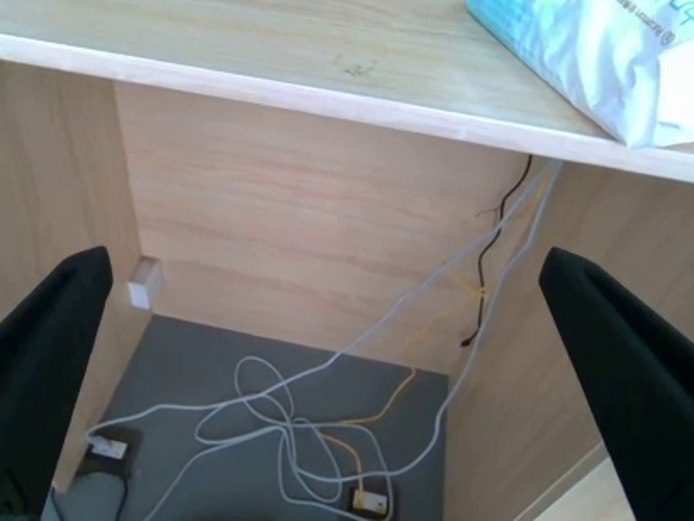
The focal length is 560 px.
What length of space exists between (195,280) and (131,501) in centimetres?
44.5

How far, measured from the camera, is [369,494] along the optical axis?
106.3 centimetres

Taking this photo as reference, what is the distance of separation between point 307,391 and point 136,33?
927mm

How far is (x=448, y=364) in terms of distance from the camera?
3.990ft

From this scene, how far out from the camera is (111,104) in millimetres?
850

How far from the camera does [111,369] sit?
108.7cm

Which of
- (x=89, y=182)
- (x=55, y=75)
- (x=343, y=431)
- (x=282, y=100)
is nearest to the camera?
(x=282, y=100)

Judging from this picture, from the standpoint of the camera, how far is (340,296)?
1.129 m

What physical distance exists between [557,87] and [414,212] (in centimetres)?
58.7

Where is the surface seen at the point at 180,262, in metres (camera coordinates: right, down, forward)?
(-0.336, 0.003, 1.113)

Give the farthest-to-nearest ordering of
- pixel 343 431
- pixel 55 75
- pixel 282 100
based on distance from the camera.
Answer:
pixel 343 431 > pixel 55 75 > pixel 282 100

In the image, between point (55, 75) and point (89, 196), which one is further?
point (89, 196)

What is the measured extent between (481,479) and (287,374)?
459 millimetres

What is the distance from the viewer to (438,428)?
1.163 m

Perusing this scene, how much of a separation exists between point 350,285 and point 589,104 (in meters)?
0.781

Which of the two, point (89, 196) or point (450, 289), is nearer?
point (89, 196)

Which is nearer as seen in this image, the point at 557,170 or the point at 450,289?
the point at 557,170

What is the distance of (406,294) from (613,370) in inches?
38.69

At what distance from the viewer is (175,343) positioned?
121.2 centimetres

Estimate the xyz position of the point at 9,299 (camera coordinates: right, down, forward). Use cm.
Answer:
(-44.8, 5.1, 70.2)

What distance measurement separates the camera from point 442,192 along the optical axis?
922 mm

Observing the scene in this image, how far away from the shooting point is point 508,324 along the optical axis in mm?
940

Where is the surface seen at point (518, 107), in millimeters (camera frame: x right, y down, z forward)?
(102, -91, 351)
